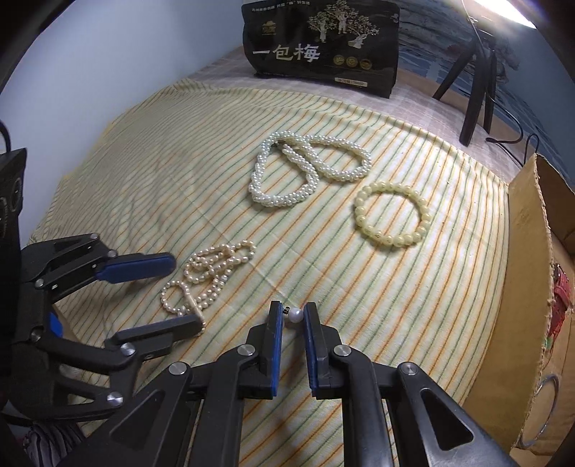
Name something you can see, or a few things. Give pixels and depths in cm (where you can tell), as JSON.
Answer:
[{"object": "pearl earring", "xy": [295, 315], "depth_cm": 12.1}, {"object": "white pearl necklace", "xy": [309, 169]}]

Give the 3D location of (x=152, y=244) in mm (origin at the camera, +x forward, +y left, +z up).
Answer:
(159, 113, 4)

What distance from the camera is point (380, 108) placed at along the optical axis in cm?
21.8

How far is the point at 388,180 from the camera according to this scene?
0.533 ft

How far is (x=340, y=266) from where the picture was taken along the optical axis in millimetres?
135

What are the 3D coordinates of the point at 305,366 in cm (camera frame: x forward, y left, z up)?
(11.2, -0.9, -6.6)

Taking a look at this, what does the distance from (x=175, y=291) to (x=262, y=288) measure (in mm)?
64

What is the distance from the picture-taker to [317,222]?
150 mm

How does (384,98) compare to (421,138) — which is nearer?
(421,138)

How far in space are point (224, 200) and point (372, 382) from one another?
0.518ft

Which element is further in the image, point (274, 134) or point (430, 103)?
point (430, 103)

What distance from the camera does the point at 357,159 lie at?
175 mm

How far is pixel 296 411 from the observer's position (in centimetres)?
10.0

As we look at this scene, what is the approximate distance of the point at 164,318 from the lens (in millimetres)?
132

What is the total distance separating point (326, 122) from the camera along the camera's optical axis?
0.200 meters

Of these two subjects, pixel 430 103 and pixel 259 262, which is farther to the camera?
pixel 430 103

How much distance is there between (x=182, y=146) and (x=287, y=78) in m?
0.204

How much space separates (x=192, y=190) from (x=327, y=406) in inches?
7.59
